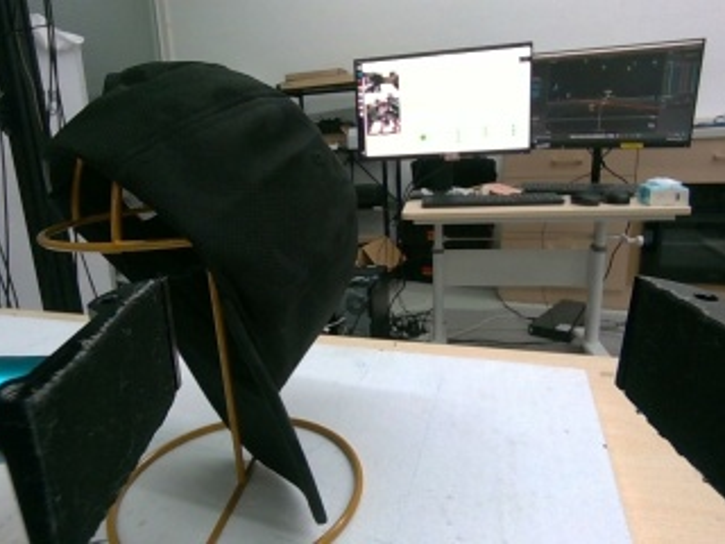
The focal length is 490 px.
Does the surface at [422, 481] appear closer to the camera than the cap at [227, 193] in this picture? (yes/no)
no

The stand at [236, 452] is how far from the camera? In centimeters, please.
31.7 cm

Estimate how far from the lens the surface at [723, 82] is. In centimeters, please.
252.1 cm

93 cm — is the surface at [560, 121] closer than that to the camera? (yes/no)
no

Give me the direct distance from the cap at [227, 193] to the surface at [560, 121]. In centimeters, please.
175.7 cm

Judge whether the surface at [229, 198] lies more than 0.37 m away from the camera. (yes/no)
no

